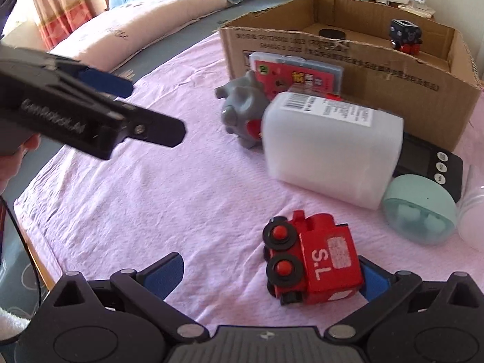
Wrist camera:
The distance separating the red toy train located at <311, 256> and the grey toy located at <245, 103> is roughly 11.7 cm.
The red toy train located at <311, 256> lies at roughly 11.9 cm from the camera.
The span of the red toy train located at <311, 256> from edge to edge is 4.4 cm.
